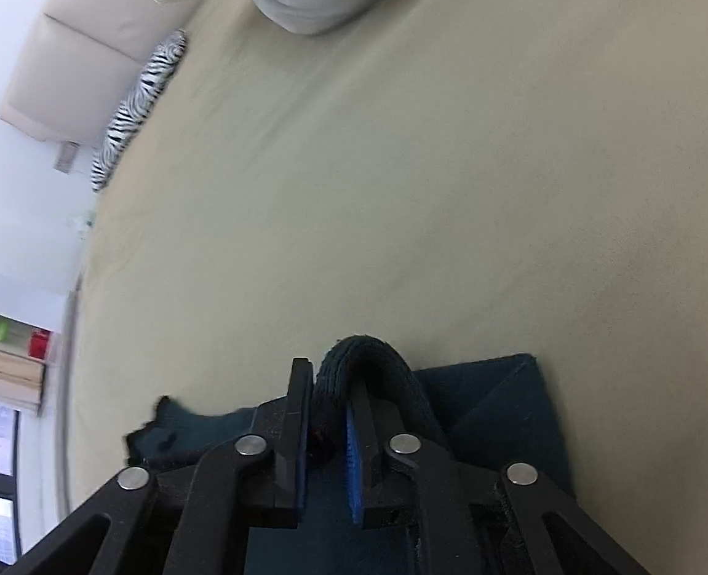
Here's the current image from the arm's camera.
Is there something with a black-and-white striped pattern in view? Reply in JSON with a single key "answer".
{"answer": "yes"}
How far back from the lens is point (528, 318)? Answer in centimeters.
11.7
Say whether the garment at pixel (369, 365) sits closer to the lens than point (165, 233) does.
Yes
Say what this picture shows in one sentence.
A robot gripper holds a bunched-up part of a dark cloth item on a beige, fabric-like surface in a room.
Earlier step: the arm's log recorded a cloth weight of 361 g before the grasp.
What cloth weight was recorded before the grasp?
361 g
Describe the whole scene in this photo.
A black two-fingered gripper is pinching a fold of dark teal fabric that lies on a wide beige surface. A zebra-patterned item and a pale padded piece of furniture are at the upper left, and part of a rounded pale object shows at the top edge. Along the left side are a white wall, a shelf with some colourful items and part of a window.
